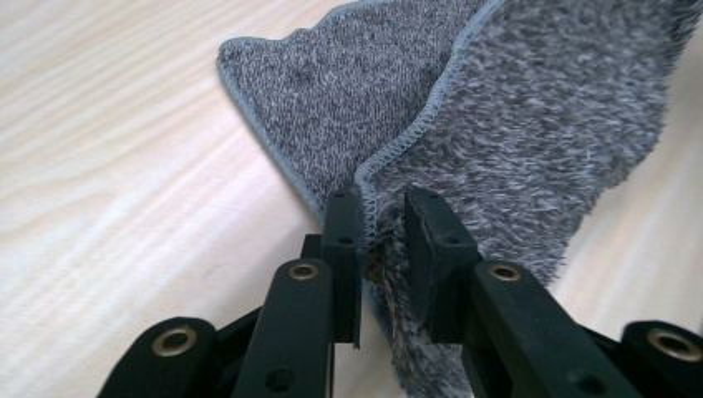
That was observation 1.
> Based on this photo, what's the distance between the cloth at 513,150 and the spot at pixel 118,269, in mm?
Looks like 166 mm.
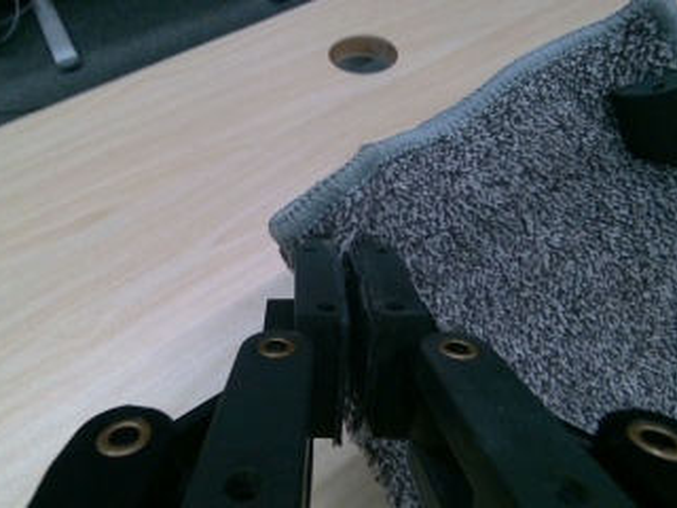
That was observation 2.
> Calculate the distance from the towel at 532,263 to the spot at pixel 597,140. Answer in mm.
35 mm
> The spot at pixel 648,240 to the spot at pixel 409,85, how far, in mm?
About 220 mm apart.
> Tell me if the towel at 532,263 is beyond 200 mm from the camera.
no
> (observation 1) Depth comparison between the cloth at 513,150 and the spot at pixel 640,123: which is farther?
The spot at pixel 640,123 is farther.
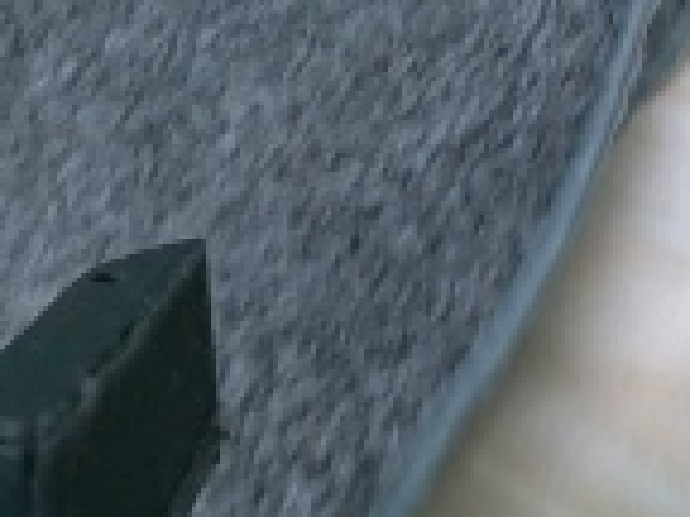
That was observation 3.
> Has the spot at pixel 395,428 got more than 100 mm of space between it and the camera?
yes
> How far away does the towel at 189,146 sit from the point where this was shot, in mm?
Depth: 175 mm.
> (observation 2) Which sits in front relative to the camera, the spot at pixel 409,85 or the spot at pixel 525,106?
The spot at pixel 525,106 sits closer.
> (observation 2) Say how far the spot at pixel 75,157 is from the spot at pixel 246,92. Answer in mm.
~119 mm
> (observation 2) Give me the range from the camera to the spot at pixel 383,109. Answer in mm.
303 mm or so.
